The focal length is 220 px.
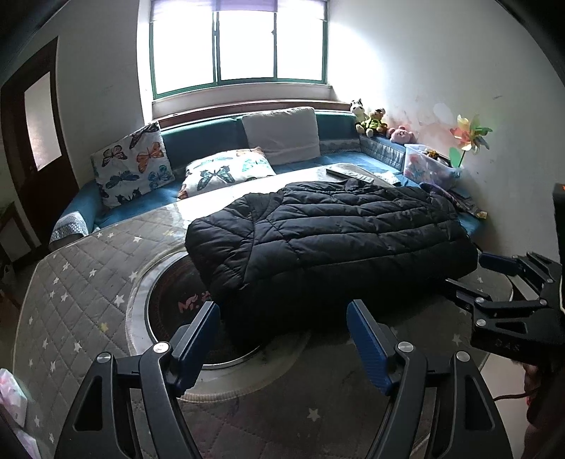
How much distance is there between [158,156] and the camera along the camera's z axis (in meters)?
1.43

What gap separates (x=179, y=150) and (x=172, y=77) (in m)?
1.27

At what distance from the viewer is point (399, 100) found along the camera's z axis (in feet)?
5.32

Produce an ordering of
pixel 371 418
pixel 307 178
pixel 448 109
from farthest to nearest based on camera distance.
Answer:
pixel 448 109 → pixel 307 178 → pixel 371 418

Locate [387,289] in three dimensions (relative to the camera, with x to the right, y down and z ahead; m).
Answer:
(0.160, 0.072, 0.308)

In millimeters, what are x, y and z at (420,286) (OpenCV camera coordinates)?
(238, 75, 325)

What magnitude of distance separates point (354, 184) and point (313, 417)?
1.665 feet

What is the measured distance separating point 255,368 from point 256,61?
3141 millimetres

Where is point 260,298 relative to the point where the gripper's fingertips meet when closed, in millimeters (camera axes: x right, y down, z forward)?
(-28, 34, 136)

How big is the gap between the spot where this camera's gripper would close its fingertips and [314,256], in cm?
18.0

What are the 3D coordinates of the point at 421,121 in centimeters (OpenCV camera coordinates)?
(126.9, -112.4, 150.7)

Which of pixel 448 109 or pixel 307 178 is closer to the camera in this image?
pixel 307 178

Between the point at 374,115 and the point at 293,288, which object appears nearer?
the point at 293,288

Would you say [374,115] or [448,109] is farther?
[374,115]

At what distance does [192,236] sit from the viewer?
0.34m

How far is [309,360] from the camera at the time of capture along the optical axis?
0.30 meters

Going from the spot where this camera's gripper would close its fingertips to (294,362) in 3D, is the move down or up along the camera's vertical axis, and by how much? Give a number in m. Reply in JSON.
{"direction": "down", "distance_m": 0.144}

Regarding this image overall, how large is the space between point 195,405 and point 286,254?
0.26m

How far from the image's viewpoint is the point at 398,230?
0.37 m

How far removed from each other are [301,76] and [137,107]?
2.19 m

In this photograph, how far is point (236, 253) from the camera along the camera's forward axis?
305 mm

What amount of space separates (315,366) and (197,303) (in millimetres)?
240

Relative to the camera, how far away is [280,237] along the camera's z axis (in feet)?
1.09

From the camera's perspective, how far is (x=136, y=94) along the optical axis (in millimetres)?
1233

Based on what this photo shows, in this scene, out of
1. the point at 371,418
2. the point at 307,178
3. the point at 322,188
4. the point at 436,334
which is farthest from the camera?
the point at 307,178

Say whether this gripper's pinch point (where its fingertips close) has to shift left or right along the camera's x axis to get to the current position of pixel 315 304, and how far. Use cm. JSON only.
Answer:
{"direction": "right", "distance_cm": 4.3}

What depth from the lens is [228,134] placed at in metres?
1.64
